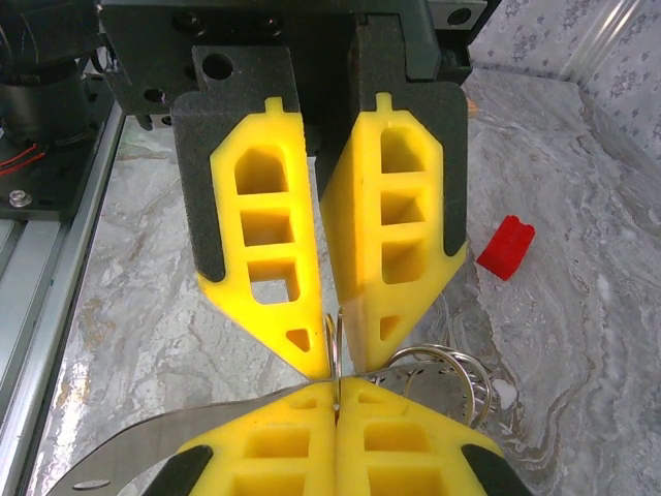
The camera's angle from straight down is 42 degrees.
